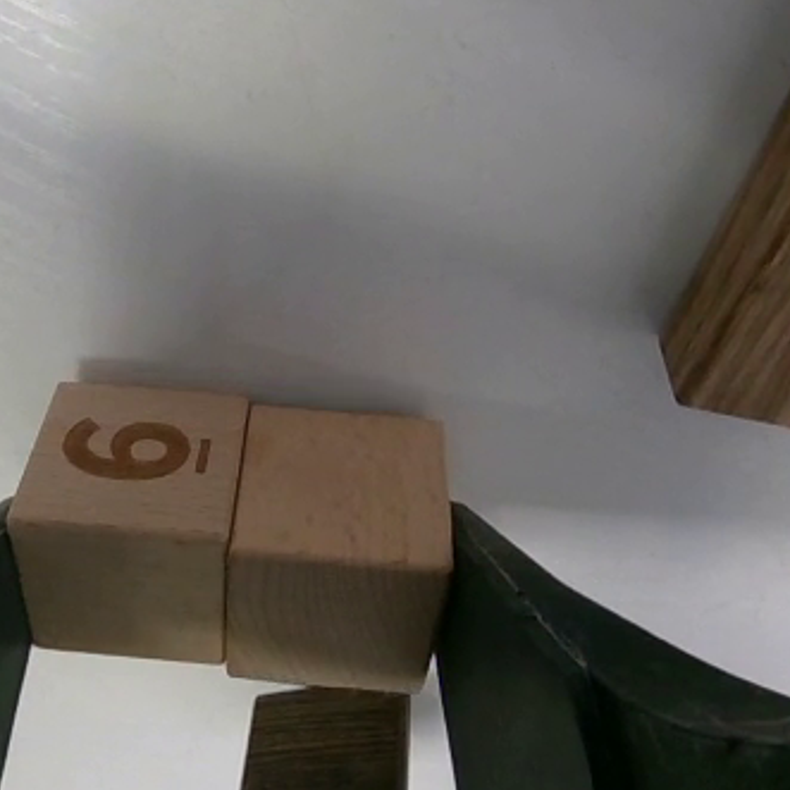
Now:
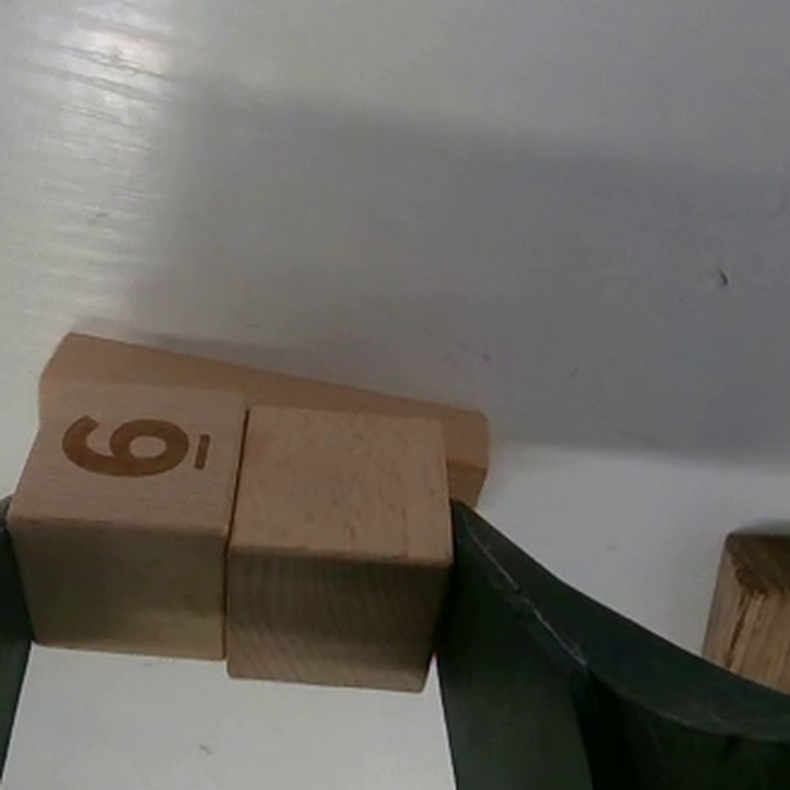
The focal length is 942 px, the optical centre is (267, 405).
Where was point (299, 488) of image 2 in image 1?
moved
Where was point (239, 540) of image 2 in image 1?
moved
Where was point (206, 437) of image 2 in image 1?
moved
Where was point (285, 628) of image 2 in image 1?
moved
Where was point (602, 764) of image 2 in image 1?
on the gripper
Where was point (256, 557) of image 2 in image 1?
moved
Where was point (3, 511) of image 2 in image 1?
on the gripper
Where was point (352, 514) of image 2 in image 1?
moved
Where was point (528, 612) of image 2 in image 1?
on the gripper
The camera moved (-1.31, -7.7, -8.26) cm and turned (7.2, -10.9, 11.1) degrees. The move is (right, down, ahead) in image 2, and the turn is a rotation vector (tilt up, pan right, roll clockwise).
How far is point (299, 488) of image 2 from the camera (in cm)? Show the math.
In image 1: it moved, so can't triangulate
Depth ≈ 13.3 cm
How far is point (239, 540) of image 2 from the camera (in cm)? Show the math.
In image 1: it moved, so can't triangulate
Depth ≈ 12.5 cm
